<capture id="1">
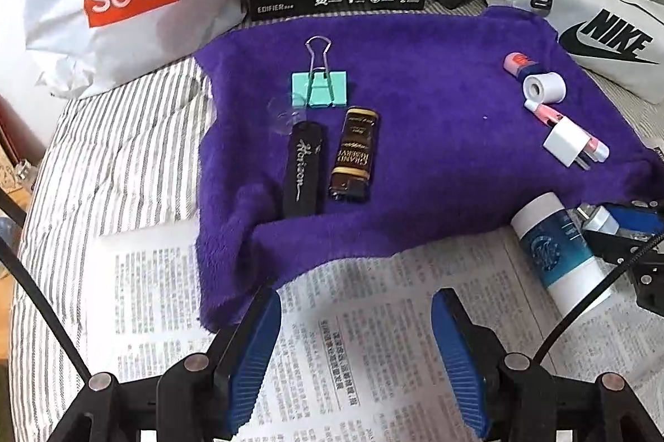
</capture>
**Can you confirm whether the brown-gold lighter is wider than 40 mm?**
nope

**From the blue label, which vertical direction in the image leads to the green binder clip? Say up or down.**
up

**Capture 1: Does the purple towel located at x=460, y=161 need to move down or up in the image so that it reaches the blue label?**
down

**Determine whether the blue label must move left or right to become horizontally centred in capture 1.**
left

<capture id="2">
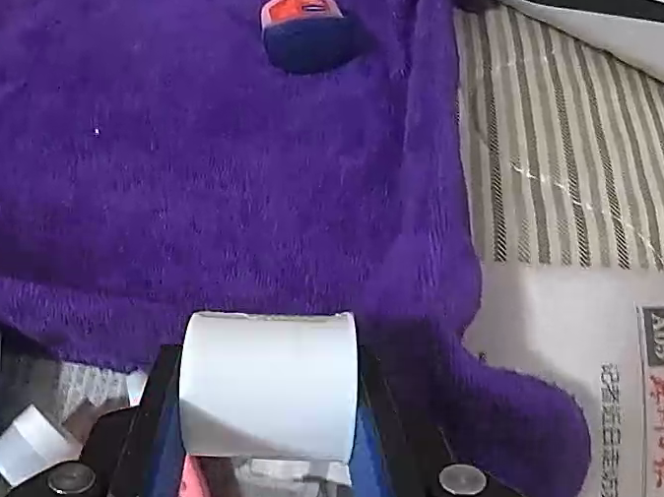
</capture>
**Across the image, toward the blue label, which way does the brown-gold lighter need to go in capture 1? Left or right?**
right

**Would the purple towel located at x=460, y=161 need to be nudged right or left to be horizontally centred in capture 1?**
left

